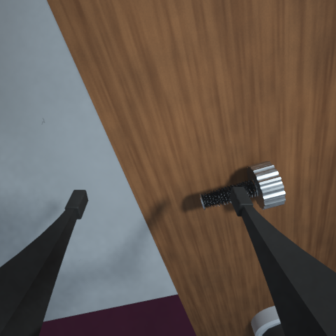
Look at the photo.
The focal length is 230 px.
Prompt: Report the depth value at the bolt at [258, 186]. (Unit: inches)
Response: 7.2 in

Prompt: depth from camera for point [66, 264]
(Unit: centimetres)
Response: 26.6 cm

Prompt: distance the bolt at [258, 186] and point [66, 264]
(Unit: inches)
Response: 9.2 in

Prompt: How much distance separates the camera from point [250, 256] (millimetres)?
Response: 274 mm

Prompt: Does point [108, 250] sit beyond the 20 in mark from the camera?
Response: No

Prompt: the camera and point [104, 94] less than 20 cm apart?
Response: Yes

